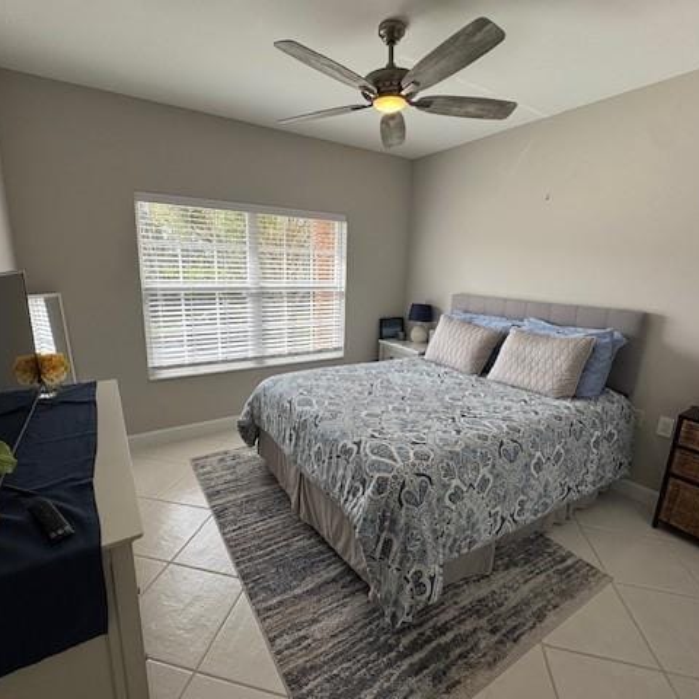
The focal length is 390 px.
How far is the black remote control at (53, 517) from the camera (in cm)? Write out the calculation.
Edges: (34, 497), (65, 539)
Physical size parallel to the image plane: about 13.2 cm
Size in pixels = sqrt((65 - 34)^2 + (539 - 497)^2) = 52 px
Distance = focal length * physical size / size in pixels = 390 * 13.2 / 52 = 99.0 cm
